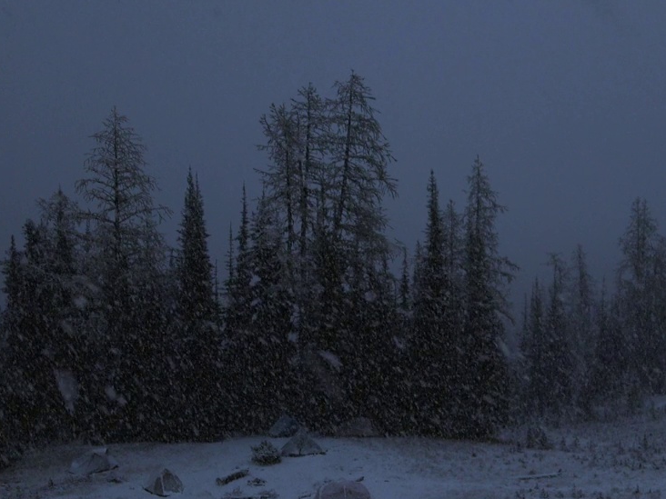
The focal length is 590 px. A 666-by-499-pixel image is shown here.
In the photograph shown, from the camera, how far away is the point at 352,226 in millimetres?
26961

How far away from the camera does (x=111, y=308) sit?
26.0 meters

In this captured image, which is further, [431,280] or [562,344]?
[562,344]

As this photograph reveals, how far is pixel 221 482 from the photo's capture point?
18473 millimetres

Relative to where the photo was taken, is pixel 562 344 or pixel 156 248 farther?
pixel 562 344

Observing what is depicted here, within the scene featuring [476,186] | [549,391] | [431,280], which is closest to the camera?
[431,280]

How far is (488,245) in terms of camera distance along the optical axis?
32.1 m

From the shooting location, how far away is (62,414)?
88.1ft

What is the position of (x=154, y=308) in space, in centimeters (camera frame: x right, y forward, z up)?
(-714, 2554, -244)

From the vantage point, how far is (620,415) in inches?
1429

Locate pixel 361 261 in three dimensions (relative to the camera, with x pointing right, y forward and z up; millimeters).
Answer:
(1356, 26594, -542)

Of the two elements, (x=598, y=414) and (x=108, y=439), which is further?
(x=598, y=414)

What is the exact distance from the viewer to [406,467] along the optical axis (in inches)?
773

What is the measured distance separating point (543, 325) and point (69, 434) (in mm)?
29842

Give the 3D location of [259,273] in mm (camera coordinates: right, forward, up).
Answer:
(-2977, 25710, -1018)

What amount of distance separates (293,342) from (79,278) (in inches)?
355

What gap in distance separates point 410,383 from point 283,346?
18.6 feet

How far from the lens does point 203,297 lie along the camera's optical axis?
25.9 meters

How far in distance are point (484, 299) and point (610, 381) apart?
20.7 meters

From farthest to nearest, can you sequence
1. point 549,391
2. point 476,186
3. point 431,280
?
point 549,391
point 476,186
point 431,280

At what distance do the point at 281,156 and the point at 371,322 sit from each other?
8577mm

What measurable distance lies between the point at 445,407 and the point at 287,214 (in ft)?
36.6

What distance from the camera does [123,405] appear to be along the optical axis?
2549 cm
